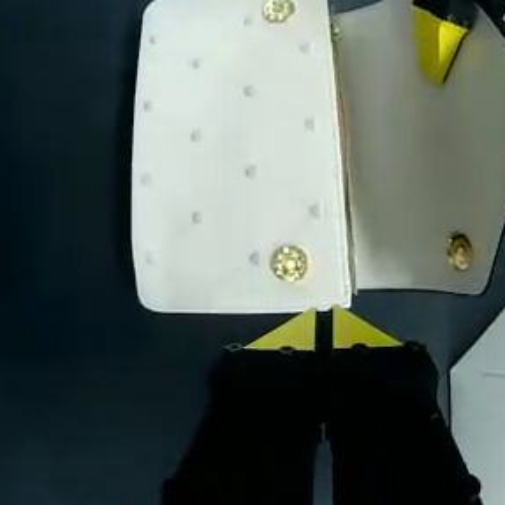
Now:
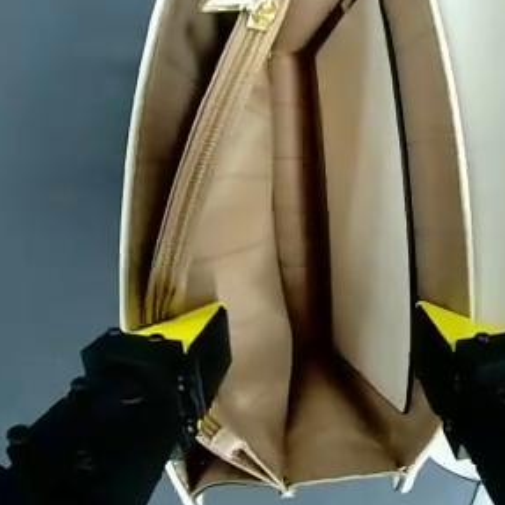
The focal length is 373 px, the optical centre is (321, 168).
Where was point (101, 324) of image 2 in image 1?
hidden
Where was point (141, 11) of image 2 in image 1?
[137, 34]
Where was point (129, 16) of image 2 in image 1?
[129, 39]
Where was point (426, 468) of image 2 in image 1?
hidden
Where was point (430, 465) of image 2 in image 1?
hidden
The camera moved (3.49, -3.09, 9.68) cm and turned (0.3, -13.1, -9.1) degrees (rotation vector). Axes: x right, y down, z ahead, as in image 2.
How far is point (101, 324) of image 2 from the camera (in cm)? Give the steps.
Same point in image 1: hidden, so can't triangulate
Depth by eye ≈ 15.3 cm
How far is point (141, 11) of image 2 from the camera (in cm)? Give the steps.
Same point in image 1: (137, 34)
Lens distortion: too large to triangulate
Depth by eye ≈ 17.3 cm
